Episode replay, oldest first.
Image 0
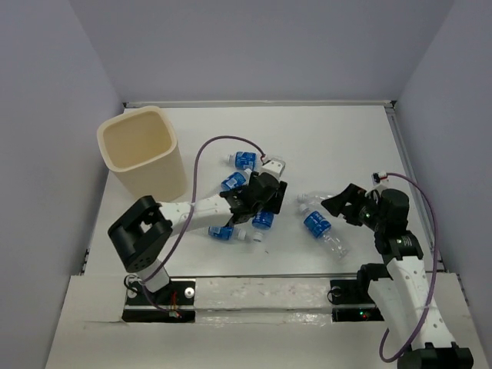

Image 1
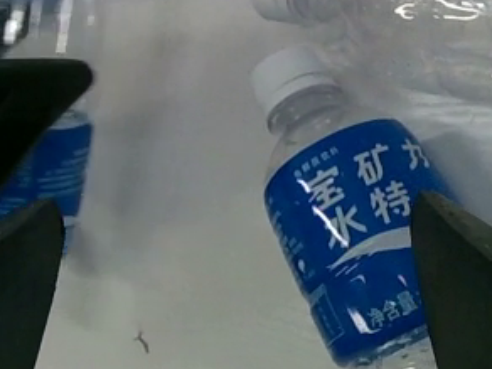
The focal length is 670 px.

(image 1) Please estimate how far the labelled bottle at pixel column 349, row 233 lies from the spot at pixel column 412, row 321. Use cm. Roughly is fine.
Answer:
3 cm
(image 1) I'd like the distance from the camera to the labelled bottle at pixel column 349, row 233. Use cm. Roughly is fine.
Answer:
22 cm
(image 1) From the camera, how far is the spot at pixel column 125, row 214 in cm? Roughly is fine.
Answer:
38 cm
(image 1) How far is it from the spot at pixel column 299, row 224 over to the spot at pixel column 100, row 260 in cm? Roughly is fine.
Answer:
20 cm
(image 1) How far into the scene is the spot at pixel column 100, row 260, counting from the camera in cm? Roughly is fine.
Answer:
40 cm
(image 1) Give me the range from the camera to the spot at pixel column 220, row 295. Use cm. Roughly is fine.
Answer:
34 cm
